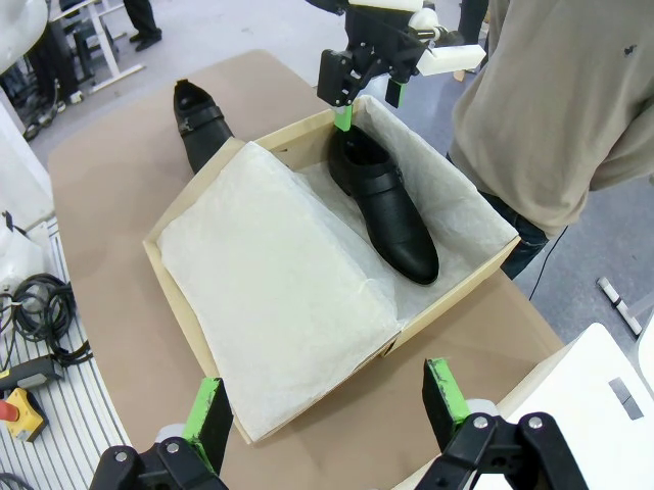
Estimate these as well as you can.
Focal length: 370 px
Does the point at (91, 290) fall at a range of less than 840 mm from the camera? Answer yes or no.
Yes.

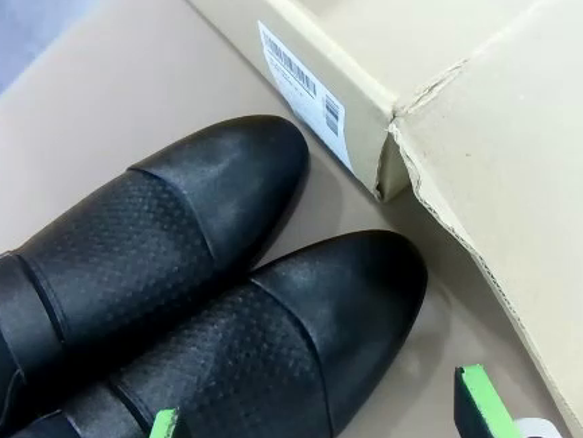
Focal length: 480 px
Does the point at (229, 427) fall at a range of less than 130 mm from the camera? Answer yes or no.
No.

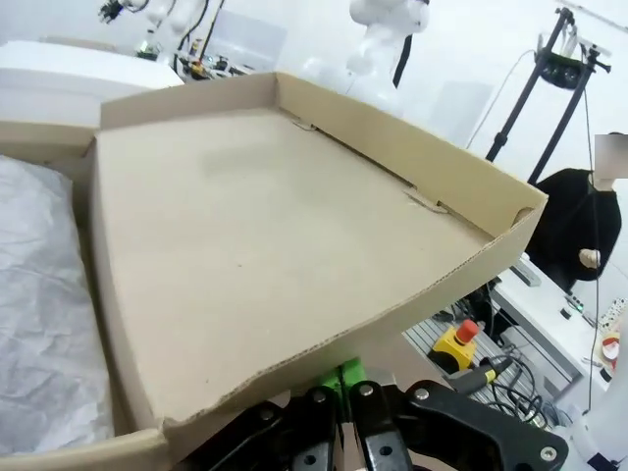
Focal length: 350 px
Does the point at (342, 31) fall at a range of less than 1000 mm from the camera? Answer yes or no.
No.

